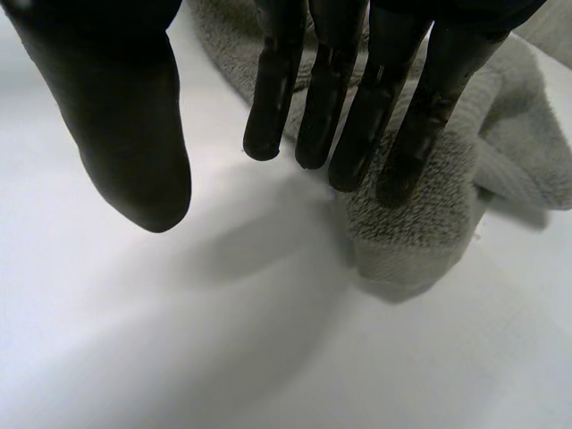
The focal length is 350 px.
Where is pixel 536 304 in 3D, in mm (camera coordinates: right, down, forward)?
(146, 53, 201)

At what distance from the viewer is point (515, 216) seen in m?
0.236

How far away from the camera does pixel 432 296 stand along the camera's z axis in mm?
187

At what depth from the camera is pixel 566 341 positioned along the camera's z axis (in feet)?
0.629

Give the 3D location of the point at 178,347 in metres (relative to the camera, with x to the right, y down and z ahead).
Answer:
(-0.044, 0.057, 0.148)

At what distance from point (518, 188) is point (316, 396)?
197 mm

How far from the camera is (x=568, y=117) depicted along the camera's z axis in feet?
1.463

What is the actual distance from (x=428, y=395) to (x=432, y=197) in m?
0.088

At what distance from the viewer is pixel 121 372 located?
14.0 centimetres

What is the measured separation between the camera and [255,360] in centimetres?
15.1

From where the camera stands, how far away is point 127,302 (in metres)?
0.154

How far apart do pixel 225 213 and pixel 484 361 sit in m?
0.149

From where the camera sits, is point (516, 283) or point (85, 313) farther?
point (516, 283)

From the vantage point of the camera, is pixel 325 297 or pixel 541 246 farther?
pixel 541 246

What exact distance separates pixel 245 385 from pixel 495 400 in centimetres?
11.5

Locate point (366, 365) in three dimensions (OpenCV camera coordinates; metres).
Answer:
(0.038, 0.069, 0.157)

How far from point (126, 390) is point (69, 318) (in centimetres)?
3.9

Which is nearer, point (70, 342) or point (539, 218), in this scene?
point (70, 342)

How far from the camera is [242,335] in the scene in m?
0.155

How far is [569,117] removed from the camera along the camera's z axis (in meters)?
0.447
